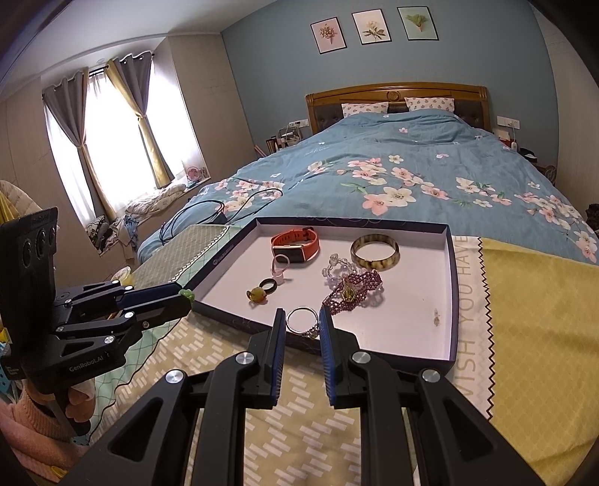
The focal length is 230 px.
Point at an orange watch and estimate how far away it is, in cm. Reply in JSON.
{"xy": [298, 252], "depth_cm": 29.0}
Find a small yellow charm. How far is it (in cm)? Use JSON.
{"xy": [257, 294], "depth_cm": 25.5}
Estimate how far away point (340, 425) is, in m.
0.135
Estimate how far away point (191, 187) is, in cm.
217.5
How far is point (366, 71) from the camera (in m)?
1.568
